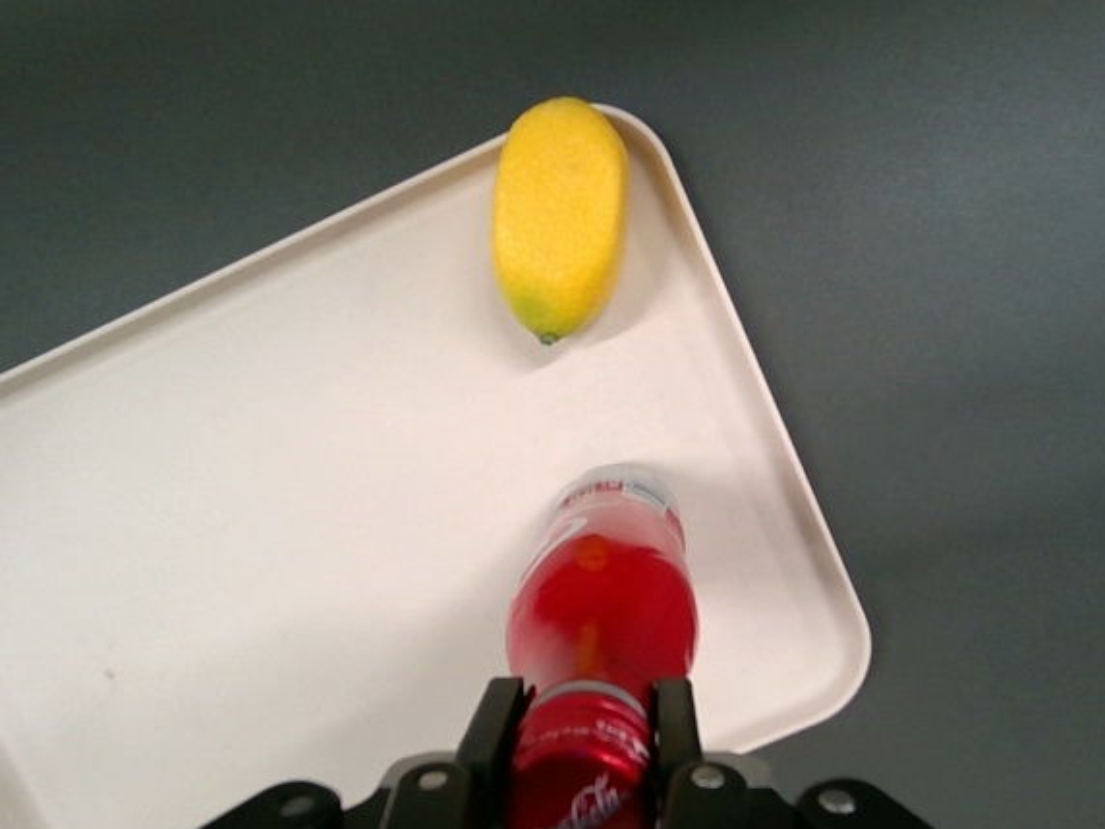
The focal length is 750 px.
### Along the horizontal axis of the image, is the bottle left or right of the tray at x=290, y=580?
right

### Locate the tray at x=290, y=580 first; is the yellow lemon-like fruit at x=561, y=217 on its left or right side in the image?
right

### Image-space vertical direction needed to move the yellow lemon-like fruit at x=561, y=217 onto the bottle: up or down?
down

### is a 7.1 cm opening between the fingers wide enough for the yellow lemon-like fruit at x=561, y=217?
yes

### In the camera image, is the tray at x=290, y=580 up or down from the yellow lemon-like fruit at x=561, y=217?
down

